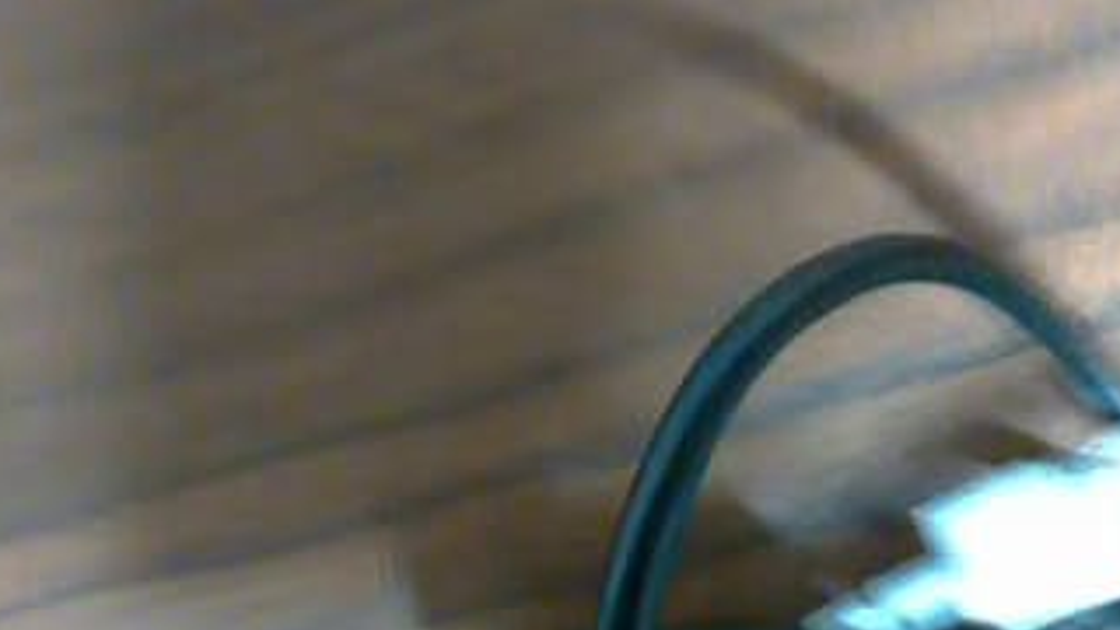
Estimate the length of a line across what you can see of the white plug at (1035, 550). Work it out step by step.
Real span ≈ 1.8 cm
Edges: (1004, 468), (1061, 618)
Span in the image = √((1061 − 1004)² + (618 − 468)²) = 160 px
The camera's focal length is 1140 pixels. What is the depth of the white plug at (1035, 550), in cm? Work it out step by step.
Distance from the camera = focal length × real span / span in the image = 1140 × 1.8 / 160 = 12.8 cm
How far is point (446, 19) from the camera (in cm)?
12.8
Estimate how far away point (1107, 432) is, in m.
0.132
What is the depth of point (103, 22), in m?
0.128
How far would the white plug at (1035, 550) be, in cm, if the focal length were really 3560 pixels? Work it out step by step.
Distance from the camera = focal length × real span / span in the image = 3560 × 1.8 / 160 = 40.0 cm
